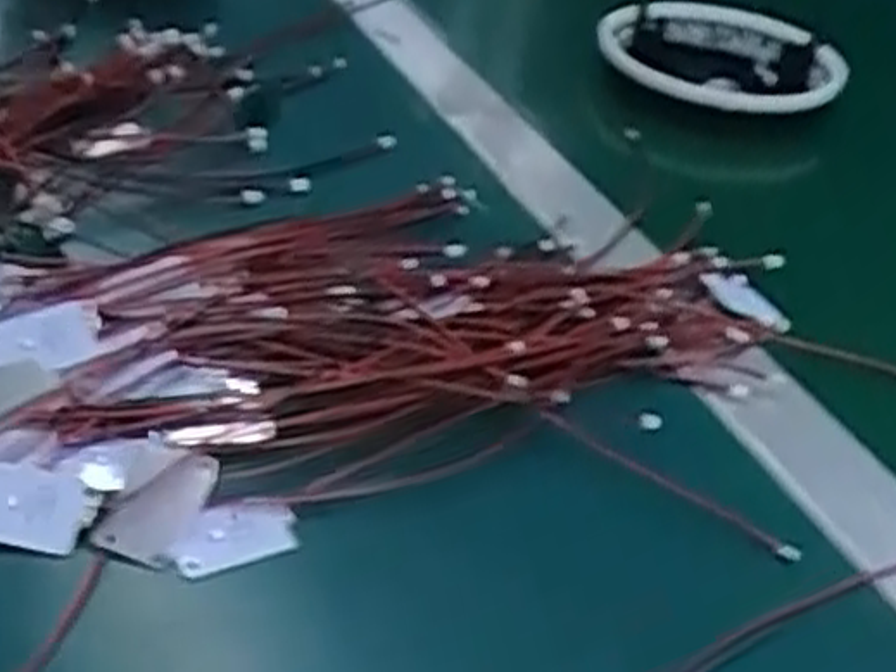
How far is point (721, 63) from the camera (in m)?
0.68
